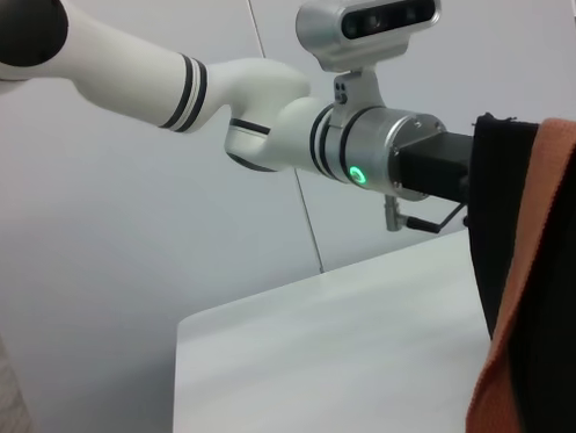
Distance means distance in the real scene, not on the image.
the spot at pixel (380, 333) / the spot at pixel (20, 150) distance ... 48 centimetres
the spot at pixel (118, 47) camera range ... 52 centimetres
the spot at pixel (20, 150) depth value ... 84 centimetres
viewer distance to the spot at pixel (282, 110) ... 57 centimetres
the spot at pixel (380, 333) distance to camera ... 63 centimetres
